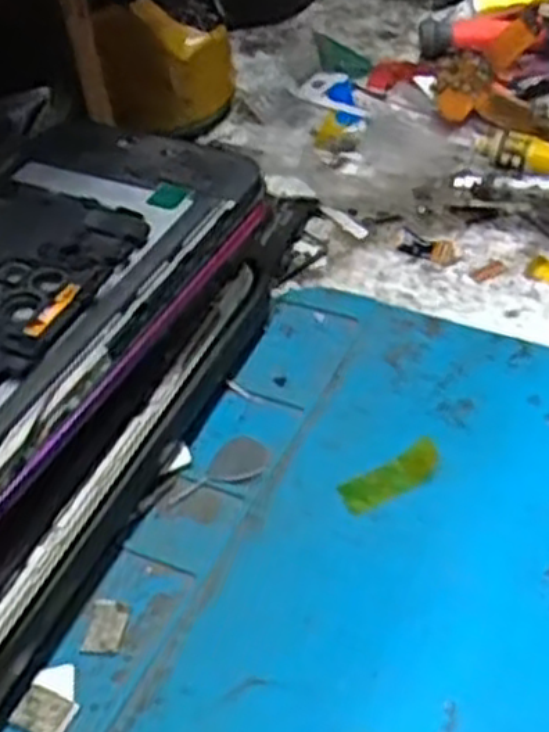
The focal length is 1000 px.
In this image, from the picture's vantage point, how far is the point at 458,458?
10.08 inches

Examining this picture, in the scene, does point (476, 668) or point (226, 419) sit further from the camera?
point (226, 419)

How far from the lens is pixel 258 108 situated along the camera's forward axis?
0.39 meters

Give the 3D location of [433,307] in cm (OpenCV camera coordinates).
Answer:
(4.8, -1.8, 30.1)

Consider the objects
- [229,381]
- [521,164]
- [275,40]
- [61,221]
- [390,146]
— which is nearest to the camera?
[61,221]

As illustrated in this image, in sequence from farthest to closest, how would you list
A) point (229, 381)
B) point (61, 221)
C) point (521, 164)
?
point (521, 164), point (229, 381), point (61, 221)

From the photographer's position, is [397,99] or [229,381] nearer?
[229,381]

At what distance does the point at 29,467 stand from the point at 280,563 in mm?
65

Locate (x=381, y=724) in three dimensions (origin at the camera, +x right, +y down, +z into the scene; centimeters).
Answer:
(2.2, 7.2, 21.2)

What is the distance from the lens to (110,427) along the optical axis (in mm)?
241

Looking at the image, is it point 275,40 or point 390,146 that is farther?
point 275,40

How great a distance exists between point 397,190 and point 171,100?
0.09 meters

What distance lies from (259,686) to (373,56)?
0.938 feet

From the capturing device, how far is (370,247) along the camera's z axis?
0.32 m

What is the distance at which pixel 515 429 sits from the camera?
0.857 ft

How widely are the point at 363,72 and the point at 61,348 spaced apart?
22.9 centimetres

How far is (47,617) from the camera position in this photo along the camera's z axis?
236 mm

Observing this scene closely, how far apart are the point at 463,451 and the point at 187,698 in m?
0.09

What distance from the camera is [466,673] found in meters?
0.22

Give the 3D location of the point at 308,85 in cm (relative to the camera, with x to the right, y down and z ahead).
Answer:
(1.4, -11.4, 39.6)

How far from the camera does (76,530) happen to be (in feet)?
0.75

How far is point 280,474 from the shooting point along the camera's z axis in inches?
10.23

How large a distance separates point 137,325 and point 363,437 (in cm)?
6.9
